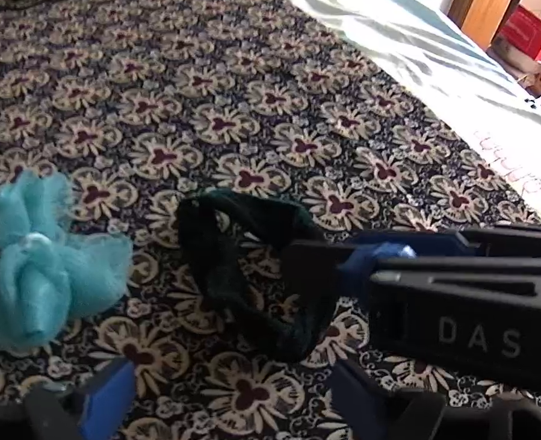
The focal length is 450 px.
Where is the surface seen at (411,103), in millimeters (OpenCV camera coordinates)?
(116, -96, 348)

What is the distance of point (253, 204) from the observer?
0.240 metres

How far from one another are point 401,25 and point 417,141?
0.487m

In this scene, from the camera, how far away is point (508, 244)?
155 millimetres

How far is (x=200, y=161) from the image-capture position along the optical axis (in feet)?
0.897

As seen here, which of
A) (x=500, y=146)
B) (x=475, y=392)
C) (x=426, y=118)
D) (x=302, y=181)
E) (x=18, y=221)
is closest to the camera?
(x=18, y=221)

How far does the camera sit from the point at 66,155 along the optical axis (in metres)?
0.260

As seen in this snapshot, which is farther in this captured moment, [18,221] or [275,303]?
[275,303]

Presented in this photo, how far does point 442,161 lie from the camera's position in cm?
31.0

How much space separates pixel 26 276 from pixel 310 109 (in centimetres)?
22.5

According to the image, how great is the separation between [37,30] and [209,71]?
180 mm

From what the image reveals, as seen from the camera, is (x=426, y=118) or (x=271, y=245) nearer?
(x=271, y=245)

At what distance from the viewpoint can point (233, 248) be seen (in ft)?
0.778

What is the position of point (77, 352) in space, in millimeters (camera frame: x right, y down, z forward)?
(-90, 61, 189)

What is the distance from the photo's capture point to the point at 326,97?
33.1 cm

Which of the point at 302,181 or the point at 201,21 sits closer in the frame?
the point at 302,181

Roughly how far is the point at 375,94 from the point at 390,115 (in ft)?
0.080

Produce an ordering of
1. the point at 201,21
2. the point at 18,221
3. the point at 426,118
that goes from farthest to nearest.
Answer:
the point at 201,21
the point at 426,118
the point at 18,221

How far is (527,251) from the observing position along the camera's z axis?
14.8 centimetres

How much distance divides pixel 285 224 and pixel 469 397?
135 millimetres

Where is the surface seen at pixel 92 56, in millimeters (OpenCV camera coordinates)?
(-141, -136, 326)

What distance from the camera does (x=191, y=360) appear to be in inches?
7.76

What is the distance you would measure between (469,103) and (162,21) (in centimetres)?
44.6
